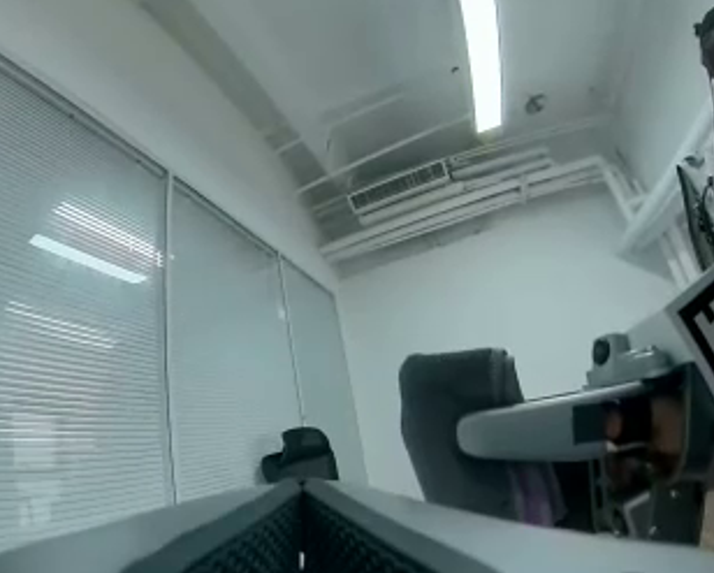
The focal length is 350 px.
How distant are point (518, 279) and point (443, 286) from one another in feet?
1.999

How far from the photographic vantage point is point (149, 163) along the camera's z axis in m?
1.323

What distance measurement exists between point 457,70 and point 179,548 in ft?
9.378

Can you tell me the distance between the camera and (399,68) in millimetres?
2234

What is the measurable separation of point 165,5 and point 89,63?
0.871 m

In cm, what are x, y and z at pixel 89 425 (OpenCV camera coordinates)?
(-73.8, 39.5, 75.1)

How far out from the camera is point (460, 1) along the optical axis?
54.16 inches

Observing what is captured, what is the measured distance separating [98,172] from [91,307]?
1.758ft

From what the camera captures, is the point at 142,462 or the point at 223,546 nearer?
the point at 223,546

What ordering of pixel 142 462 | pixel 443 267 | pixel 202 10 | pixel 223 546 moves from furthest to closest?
1. pixel 443 267
2. pixel 202 10
3. pixel 142 462
4. pixel 223 546

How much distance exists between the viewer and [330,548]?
0.262ft

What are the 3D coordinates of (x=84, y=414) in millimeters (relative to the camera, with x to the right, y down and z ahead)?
(-750, 360, 750)

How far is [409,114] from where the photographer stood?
2.597 m

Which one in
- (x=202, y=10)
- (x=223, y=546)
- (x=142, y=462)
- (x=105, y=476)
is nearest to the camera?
(x=223, y=546)

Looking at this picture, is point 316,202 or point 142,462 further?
point 316,202

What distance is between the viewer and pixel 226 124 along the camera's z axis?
2.057 metres

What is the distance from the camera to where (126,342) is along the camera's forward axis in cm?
96.9

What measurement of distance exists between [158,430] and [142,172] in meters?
1.052

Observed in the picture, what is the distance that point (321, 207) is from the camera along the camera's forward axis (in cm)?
318.9

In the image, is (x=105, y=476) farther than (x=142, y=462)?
No

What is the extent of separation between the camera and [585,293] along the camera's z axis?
103.72 inches

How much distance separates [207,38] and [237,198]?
107.1 centimetres

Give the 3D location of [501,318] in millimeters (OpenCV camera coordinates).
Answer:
(1163, 250, 2767)
